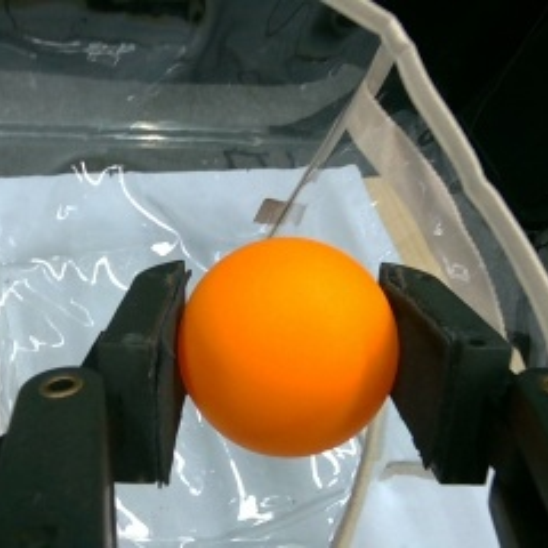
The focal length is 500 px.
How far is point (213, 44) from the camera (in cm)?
28.1
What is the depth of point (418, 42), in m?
1.24
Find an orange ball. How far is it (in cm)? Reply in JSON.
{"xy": [286, 334], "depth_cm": 8.4}
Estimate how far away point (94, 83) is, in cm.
27.6
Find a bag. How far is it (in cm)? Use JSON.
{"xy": [113, 140], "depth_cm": 32.9}
